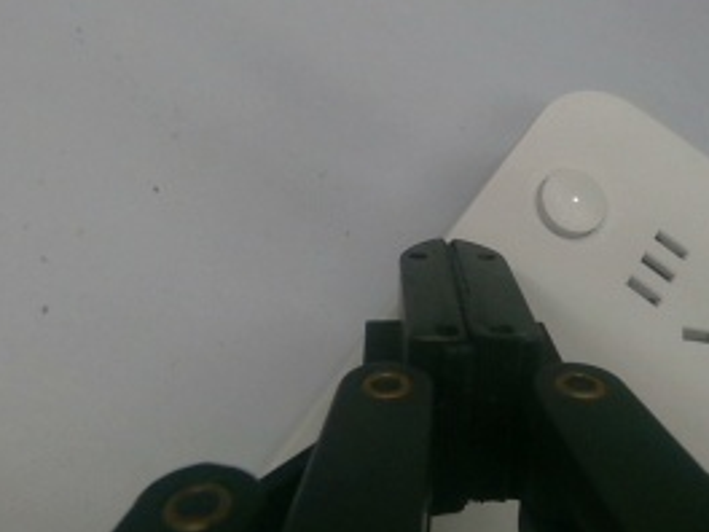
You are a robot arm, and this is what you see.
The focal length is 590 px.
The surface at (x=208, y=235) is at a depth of 14.2 centimeters.
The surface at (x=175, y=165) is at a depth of 14.5 centimeters.
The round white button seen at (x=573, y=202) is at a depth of 12.0 centimeters.
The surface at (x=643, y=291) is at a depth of 11.8 centimeters.
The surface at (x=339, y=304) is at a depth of 14.0 centimeters.
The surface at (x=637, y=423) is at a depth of 6.3 centimeters.
